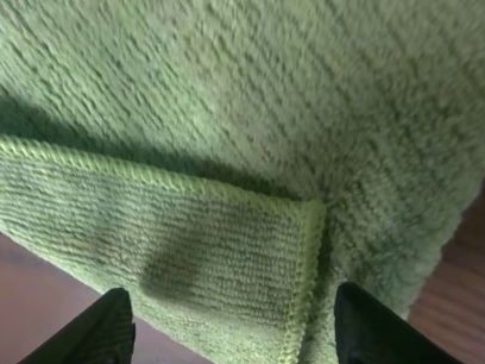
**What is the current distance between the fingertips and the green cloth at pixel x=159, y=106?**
The fingertips are 5.6 cm from the green cloth.

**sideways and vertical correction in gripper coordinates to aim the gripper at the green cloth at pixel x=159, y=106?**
It's 1.7 cm left and 4.5 cm up.

